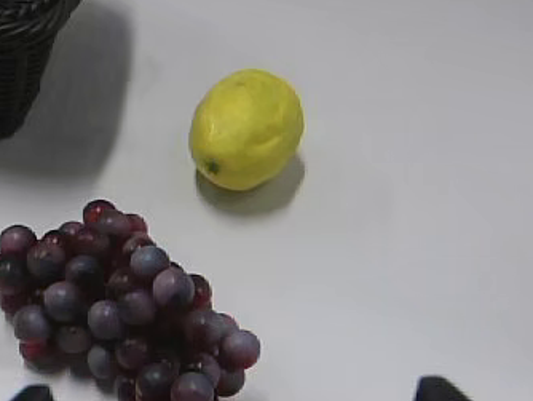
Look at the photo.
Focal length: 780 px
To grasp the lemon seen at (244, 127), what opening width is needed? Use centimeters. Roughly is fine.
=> About 6cm.
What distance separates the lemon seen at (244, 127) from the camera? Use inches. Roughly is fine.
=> About 16in.
